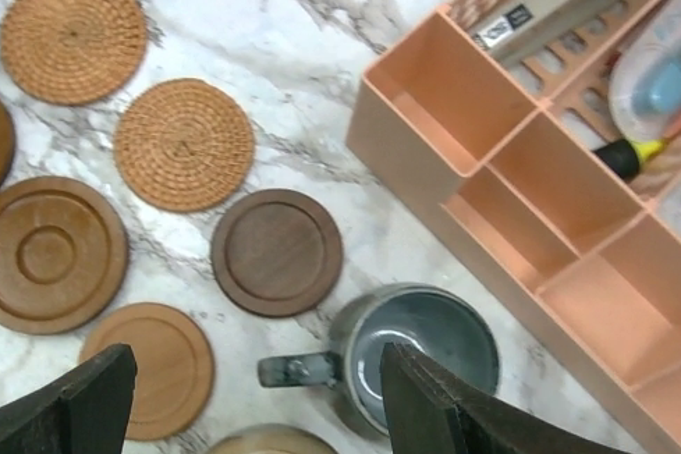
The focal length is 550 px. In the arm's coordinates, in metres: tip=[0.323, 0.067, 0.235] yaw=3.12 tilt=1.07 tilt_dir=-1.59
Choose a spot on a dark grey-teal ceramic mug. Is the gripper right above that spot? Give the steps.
Dark grey-teal ceramic mug: at (424, 318)
Going straight down, the gripper lands at: (264, 373)
Offset right in the picture ≈ 0.095 m
Offset up in the picture ≈ 0.034 m
Picture right, in the arm's axes = (cos(yaw), sin(yaw)) = (cos(3.12), sin(3.12)) = (-1.000, 0.022)
Picture up, in the arm's axes = (-sin(yaw), cos(yaw)) = (-0.022, -1.000)
Move = offset right × picture right + offset up × picture up = 0.095 × (-1.000, 0.022) + 0.034 × (-0.022, -1.000) = (-0.096, -0.032) m
New position = tip + move = (0.323, 0.067) + (-0.096, -0.032) = (0.227, 0.035) m
Distance to move = √((-0.096)² + (-0.032)²) = 0.101 m
Lined up (within 0.02 m)? 0.101 ≥ 0.02, so no
